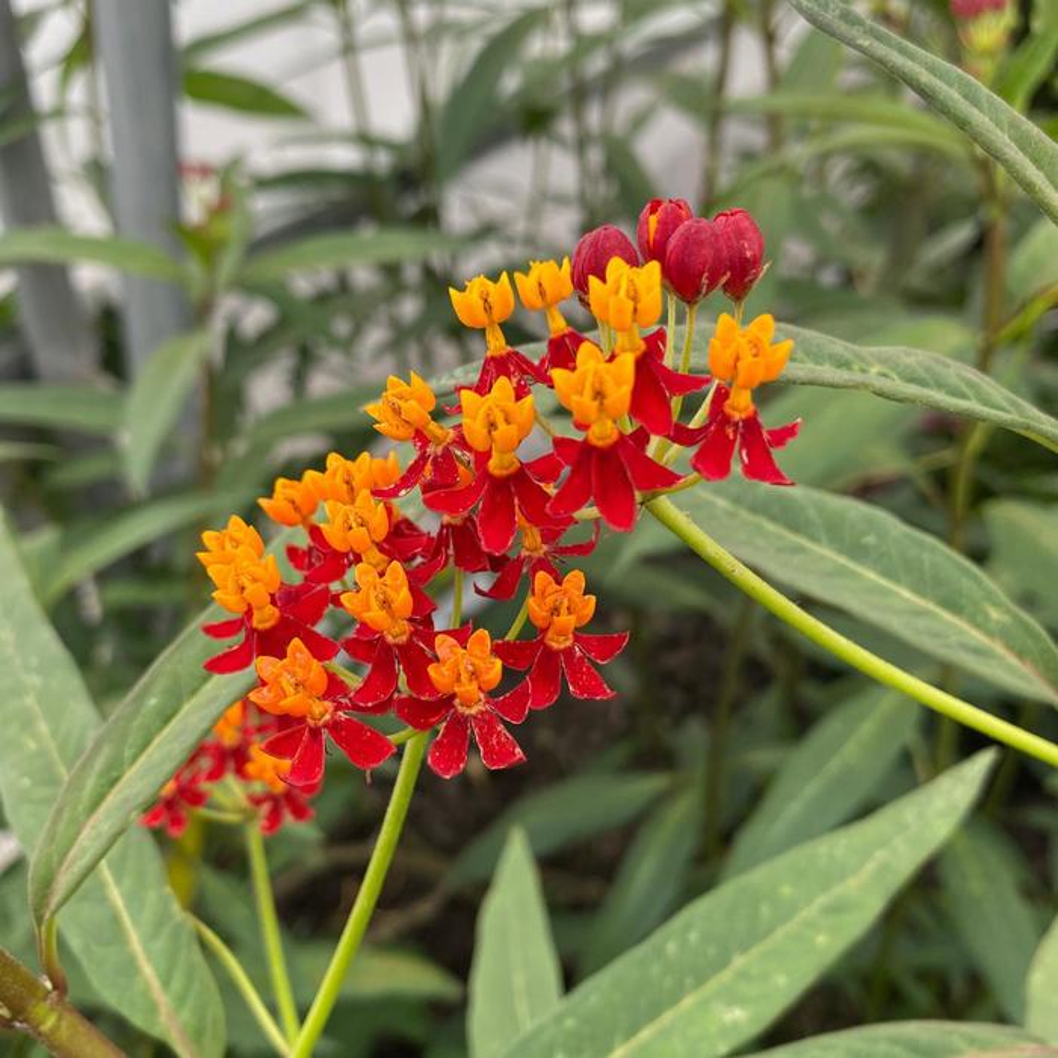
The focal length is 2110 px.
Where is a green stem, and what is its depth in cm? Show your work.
Location: (363, 898)
Opposite edges: (303, 1055), (423, 732)
Apparent size = sqrt((423 - 303)**2 + (1055 - 732)**2) = 345 px
Physical size ~ 3.0 cm
Depth = focal length * physical size / apparent size = 2110 * 3.0 / 345 = 18.3 cm
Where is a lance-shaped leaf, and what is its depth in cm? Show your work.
Location: (132, 761)
Opposite edges: (32, 909), (292, 534)
Apparent size = sqrt((292 - 32)**2 + (909 - 534)**2) = 456 px
Physical size ~ 4.2 cm
Depth = focal length * physical size / apparent size = 2110 * 4.2 / 456 = 19.4 cm
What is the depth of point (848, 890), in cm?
22.4
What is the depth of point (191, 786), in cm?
21.9
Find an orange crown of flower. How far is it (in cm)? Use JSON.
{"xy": [745, 358], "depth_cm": 17.0}
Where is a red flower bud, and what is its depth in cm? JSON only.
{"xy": [739, 251], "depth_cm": 17.4}
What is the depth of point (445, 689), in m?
0.174
